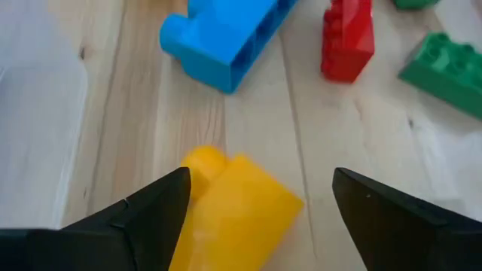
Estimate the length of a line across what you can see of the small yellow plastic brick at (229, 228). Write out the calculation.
True size ≈ 3.9 cm
Opposite edges: (193, 203), (269, 256)
Size in pixels = sqrt((269 - 193)^2 + (256 - 203)^2) = 93 px
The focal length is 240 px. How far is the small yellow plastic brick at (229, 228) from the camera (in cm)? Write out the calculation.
Distance from the camera = focal length * true size / size in pixels = 240 * 3.9 / 93 = 10.1 cm
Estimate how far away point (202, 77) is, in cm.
16.4
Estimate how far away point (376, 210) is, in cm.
7.8
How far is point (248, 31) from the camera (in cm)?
14.8
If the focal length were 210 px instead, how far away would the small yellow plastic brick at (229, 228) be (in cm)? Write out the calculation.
Distance from the camera = focal length * true size / size in pixels = 210 * 3.9 / 93 = 8.8 cm
